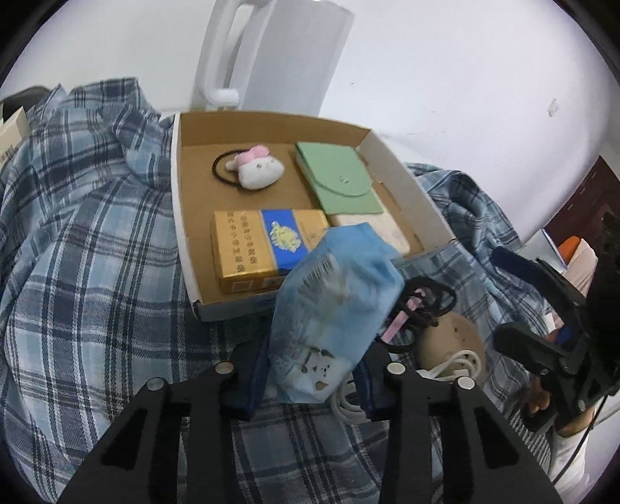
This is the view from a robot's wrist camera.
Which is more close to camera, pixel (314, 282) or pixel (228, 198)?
pixel (314, 282)

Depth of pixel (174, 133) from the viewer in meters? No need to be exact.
0.15

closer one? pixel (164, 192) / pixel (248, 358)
pixel (248, 358)

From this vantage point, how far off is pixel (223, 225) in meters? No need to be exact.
0.14

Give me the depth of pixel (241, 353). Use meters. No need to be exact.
0.09

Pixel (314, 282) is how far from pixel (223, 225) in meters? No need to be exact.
0.09

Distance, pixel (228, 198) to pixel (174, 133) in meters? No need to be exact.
0.07

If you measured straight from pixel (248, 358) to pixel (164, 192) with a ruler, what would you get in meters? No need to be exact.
0.16

